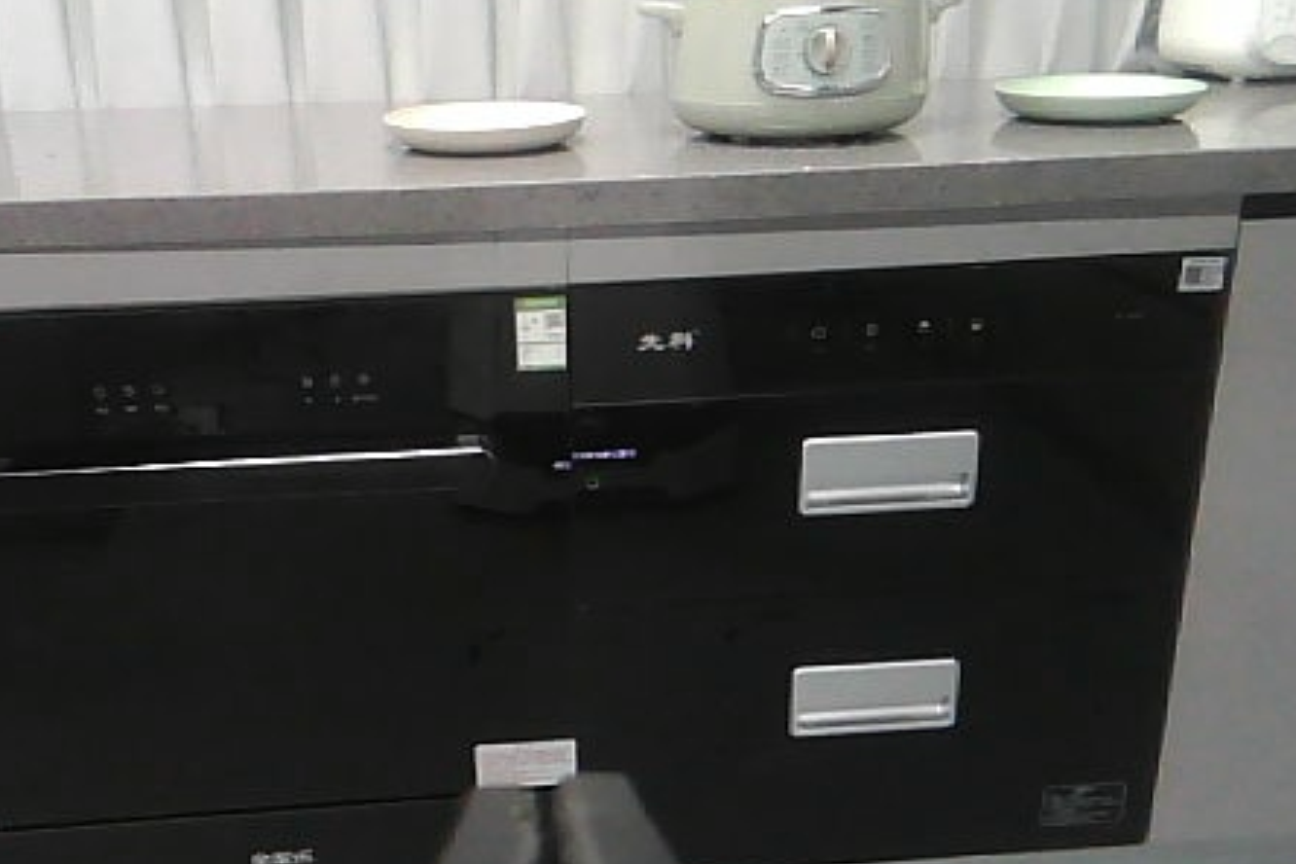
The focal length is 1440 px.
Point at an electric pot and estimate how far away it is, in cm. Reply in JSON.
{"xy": [786, 62], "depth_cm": 127.8}
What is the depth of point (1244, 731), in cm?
148.2
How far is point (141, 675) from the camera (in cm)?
134.1
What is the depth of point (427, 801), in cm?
143.1
